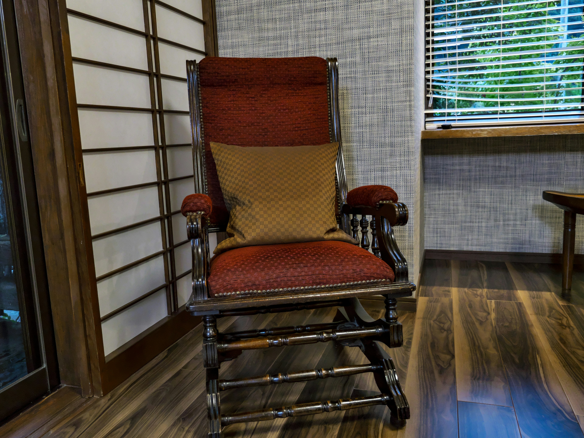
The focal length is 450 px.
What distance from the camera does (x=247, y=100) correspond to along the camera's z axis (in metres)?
1.62

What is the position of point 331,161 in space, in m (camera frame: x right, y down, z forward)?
(0.13, -0.19, 1.49)

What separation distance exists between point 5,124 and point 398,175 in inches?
57.5

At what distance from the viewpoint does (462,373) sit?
1.43 m

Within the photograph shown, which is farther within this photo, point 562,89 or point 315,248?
point 562,89

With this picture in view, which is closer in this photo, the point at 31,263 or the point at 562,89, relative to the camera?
the point at 31,263

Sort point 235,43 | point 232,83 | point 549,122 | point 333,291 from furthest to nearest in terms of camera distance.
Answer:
1. point 549,122
2. point 235,43
3. point 232,83
4. point 333,291

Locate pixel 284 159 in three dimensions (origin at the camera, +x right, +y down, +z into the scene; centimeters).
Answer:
(-2, -19, 142)

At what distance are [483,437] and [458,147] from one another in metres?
1.93

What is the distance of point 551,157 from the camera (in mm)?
2570

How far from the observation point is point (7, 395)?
1.22 metres

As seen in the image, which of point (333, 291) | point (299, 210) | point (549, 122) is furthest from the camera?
point (549, 122)

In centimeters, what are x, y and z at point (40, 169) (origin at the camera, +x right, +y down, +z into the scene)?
(-72, -14, 129)

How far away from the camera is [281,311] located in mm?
1367

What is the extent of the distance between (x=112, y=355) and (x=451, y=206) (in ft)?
6.87

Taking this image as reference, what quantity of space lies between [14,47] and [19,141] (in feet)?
0.83

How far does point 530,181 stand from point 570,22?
88 cm

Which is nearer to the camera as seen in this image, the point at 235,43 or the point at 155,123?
the point at 155,123

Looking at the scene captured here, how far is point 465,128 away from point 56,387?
224cm

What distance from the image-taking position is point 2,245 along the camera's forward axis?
4.05 feet

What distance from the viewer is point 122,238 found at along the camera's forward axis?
152 centimetres

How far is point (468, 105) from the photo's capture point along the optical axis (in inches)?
105

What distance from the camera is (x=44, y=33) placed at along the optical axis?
1216 mm
